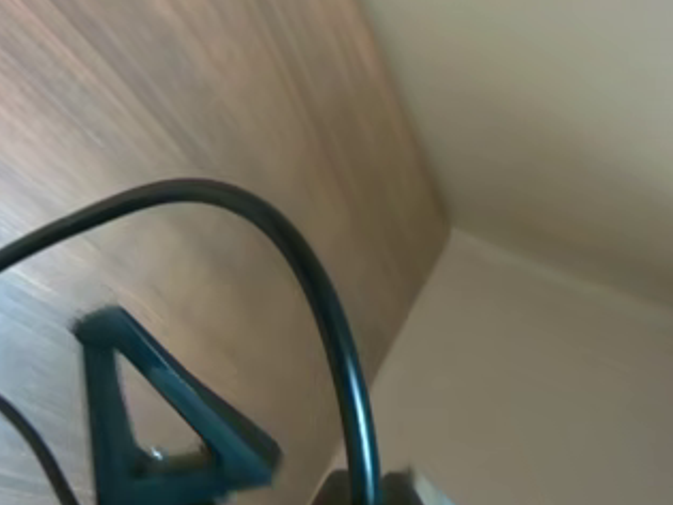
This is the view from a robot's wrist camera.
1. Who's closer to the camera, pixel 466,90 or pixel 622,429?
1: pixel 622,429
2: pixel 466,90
2
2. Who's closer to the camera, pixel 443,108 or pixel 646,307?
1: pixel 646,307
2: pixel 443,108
2
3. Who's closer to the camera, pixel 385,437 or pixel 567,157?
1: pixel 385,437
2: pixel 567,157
2
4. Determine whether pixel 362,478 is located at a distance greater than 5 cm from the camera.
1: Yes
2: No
1
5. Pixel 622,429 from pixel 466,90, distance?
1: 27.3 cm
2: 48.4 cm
2
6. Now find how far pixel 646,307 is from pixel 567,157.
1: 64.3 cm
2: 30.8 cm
2
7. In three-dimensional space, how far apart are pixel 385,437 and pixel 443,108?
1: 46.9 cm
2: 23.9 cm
1
